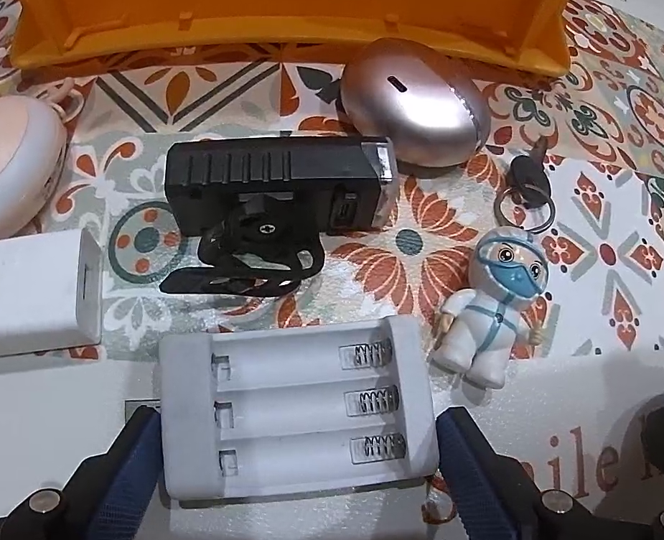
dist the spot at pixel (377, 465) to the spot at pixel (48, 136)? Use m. 0.160 m.
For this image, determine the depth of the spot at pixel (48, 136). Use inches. 5.3 in.
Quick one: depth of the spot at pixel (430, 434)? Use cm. 11.2 cm.
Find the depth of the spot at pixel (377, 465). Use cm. 11.4 cm.
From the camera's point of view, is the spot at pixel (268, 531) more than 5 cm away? Yes.
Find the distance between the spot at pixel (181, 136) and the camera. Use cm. 16.6 cm.
